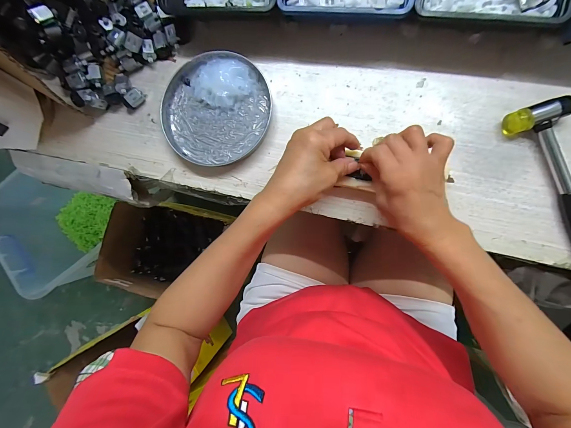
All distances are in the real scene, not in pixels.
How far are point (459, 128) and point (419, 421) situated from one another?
30.1cm

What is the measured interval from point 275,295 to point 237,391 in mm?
260

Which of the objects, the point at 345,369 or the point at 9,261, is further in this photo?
the point at 9,261

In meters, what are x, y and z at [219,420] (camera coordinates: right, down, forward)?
(-0.041, 0.129, 0.167)

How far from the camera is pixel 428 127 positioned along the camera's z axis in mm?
323

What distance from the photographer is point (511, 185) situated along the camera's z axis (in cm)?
30.7

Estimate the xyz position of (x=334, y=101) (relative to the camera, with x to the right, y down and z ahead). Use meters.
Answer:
(0.062, -0.142, 0.339)

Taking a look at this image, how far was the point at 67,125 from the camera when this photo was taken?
403mm

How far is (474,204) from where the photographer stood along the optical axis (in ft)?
1.024

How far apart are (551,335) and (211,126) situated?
0.421 m

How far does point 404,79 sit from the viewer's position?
328 millimetres

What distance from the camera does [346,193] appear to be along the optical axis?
0.330 meters

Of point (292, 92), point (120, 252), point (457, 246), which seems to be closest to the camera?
point (457, 246)

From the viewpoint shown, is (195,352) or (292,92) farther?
(292,92)

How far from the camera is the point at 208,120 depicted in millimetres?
361

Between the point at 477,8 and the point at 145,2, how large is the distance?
15.71 inches

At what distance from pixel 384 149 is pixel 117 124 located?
360 mm

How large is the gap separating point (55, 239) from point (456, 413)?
1304 mm

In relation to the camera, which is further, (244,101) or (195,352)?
(244,101)

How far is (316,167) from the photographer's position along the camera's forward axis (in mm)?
251

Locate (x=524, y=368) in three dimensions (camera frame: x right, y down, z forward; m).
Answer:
(0.209, 0.136, 0.235)

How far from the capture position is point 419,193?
24.8 cm

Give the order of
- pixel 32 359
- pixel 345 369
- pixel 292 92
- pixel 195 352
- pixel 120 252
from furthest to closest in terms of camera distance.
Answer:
pixel 32 359 > pixel 120 252 > pixel 292 92 > pixel 195 352 > pixel 345 369
